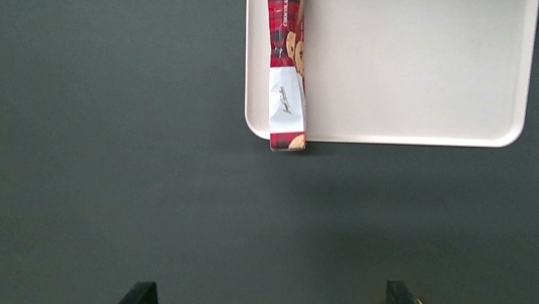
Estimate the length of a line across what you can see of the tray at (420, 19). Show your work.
Physical size ≈ 35.5 cm
Edge pixels: (247, 32), (532, 45)
Size in pixels = √((532 - 247)² + (45 - 32)²) = 285 px
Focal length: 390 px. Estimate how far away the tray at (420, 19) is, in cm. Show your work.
Distance = focal length · physical size / size in pixels = 390 · 35.5 / 285 = 48.6 cm
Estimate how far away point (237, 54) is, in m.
0.484
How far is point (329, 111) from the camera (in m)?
0.501
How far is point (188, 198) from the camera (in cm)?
51.6
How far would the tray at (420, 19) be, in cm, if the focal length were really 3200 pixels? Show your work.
Distance = focal length · physical size / size in pixels = 3200 · 35.5 / 285 = 398.6 cm
